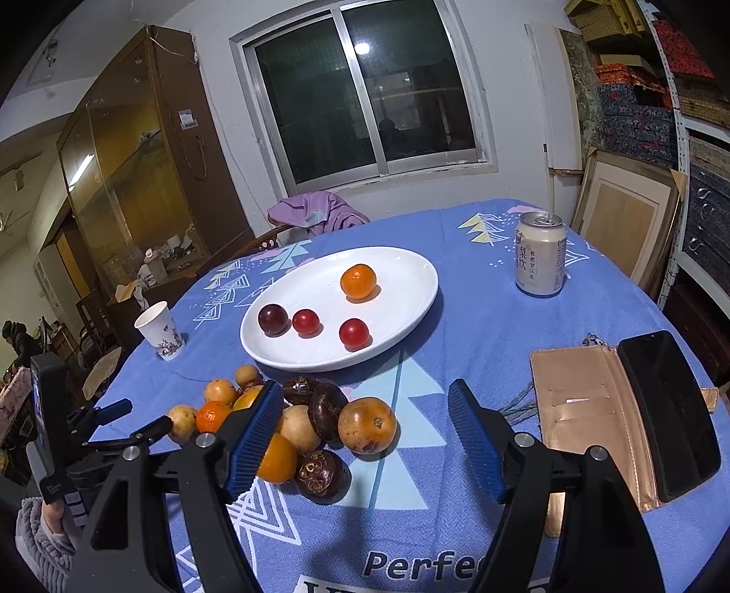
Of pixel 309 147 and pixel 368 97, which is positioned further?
pixel 309 147

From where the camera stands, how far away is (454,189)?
1.261m

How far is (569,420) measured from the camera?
16.0 cm

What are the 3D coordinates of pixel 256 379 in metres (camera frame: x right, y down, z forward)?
(-0.117, 0.073, 0.277)

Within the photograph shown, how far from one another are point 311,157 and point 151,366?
4.587 ft

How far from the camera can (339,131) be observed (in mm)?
1283

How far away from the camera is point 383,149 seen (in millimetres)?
1298

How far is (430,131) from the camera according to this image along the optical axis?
121.5 cm

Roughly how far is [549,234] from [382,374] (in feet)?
0.760

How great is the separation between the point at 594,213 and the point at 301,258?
132.3cm

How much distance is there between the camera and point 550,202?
1.185m

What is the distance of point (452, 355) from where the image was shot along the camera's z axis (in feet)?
0.860

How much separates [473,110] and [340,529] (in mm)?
1596

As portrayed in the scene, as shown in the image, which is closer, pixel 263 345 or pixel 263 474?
pixel 263 474

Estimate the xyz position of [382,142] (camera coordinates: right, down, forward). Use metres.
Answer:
(0.082, -0.879, 1.278)

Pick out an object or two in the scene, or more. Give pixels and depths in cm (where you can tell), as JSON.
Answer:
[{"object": "phone", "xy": [665, 410]}, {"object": "white oval plate", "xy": [320, 363], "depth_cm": 24.4}, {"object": "wallet", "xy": [587, 401], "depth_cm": 16.4}, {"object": "small orange", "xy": [360, 281], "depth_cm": 35.1}, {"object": "drink can", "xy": [540, 253], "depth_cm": 26.2}, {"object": "paper cup", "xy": [160, 330], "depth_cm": 36.3}]

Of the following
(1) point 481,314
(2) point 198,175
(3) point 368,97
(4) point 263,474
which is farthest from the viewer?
(3) point 368,97

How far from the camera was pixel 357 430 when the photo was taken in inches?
7.21
